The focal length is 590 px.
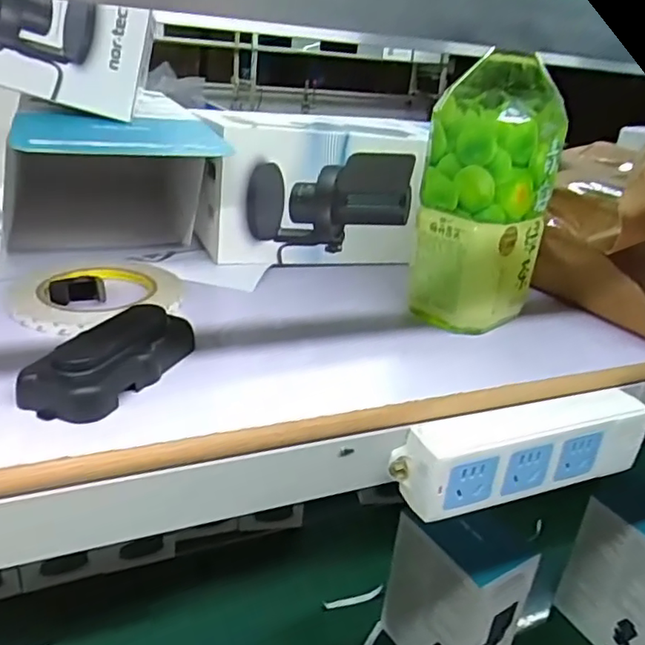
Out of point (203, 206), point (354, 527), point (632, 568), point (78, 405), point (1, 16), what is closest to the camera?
point (78, 405)

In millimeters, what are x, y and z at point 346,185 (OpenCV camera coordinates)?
(21, -120, 519)

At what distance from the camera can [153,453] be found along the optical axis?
293 mm

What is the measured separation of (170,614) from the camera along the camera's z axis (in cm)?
105.2

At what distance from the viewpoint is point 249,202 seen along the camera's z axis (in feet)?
1.63

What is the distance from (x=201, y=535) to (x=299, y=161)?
0.78 m

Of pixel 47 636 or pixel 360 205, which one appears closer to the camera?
pixel 360 205

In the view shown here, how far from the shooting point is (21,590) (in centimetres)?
88.6

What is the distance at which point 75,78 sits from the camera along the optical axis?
44.9 centimetres

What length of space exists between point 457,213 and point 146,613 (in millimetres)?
960

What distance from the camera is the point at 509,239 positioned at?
409 mm

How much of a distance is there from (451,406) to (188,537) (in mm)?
838

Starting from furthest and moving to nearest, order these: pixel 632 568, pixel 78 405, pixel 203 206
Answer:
pixel 632 568, pixel 203 206, pixel 78 405

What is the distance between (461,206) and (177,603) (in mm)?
945

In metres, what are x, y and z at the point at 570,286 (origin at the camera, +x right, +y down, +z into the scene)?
(0.214, -0.031, 0.511)

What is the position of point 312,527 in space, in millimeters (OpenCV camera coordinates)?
(-17, 356, 1027)

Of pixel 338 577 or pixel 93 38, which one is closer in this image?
pixel 93 38

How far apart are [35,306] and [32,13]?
0.21 metres

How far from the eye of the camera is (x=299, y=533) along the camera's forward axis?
1.04 meters

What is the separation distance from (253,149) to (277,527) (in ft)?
2.50

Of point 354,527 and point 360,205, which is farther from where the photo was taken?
point 354,527

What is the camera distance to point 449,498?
13.62 inches

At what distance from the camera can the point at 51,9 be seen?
425 millimetres
